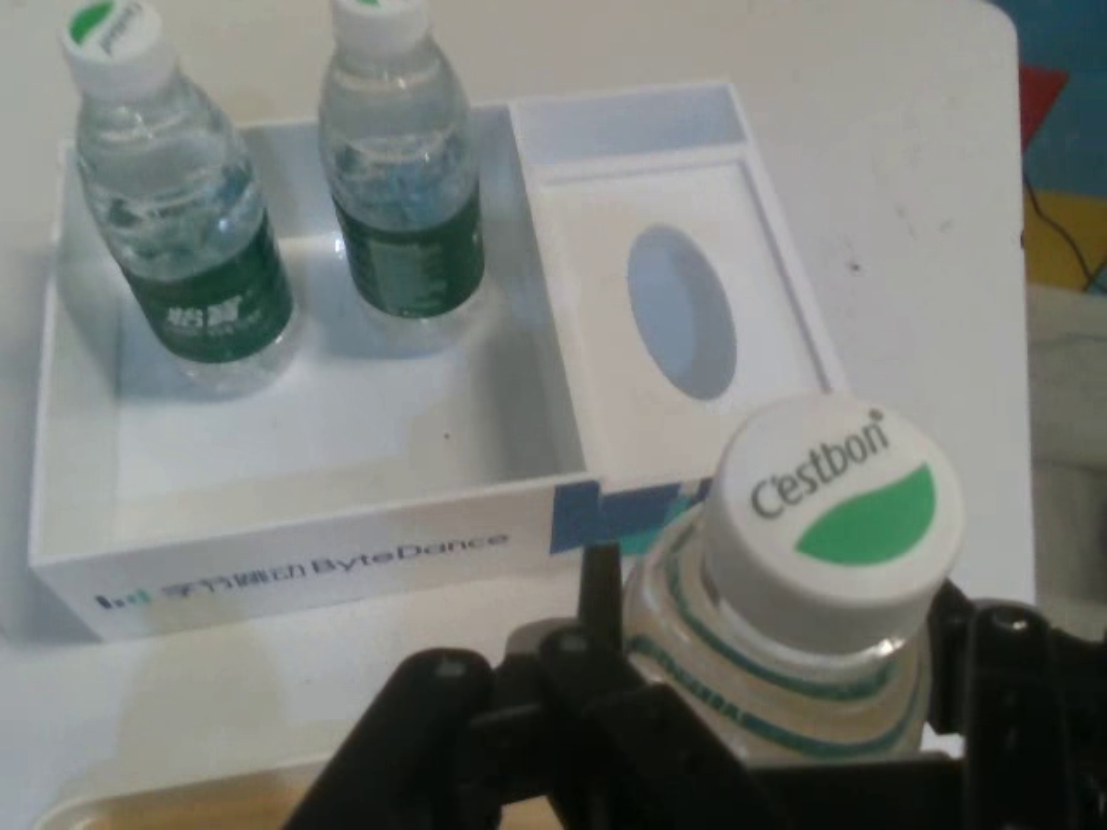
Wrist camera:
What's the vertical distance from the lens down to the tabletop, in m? The camera is 0.411 m above the tabletop.
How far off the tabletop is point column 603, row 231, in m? Point column 603, row 231 is 0.073 m above the tabletop.
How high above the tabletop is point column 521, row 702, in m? Relative to the tabletop, the height of point column 521, row 702 is 0.281 m.
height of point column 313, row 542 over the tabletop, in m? Relative to the tabletop, the height of point column 313, row 542 is 0.062 m.
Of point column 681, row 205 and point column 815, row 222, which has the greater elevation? The one that's higher is point column 681, row 205.
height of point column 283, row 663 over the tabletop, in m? Point column 283, row 663 is 0.000 m above the tabletop.
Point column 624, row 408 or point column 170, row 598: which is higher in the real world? Of point column 624, row 408 and point column 170, row 598, point column 624, row 408 is higher.
